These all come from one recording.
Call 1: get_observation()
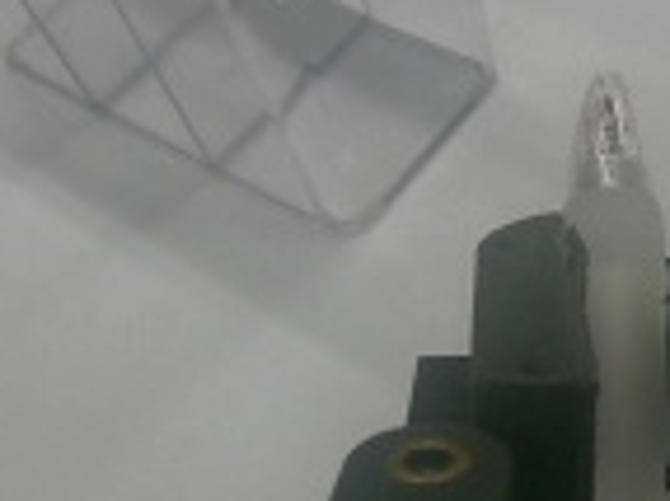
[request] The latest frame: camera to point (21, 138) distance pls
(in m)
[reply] 0.276 m
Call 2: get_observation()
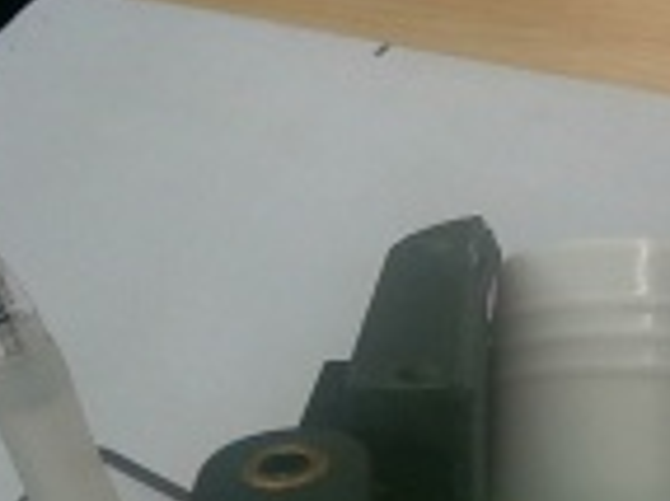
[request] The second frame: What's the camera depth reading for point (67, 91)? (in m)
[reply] 0.447 m
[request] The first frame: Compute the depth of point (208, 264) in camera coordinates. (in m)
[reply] 0.235 m
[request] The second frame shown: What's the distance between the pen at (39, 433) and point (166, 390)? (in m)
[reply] 0.163 m
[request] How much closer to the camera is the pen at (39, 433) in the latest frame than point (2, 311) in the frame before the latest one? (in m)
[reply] 0.093 m
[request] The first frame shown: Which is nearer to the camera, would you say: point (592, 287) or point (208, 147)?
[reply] Point (592, 287)
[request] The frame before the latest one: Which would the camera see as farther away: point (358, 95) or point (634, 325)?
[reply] Point (358, 95)
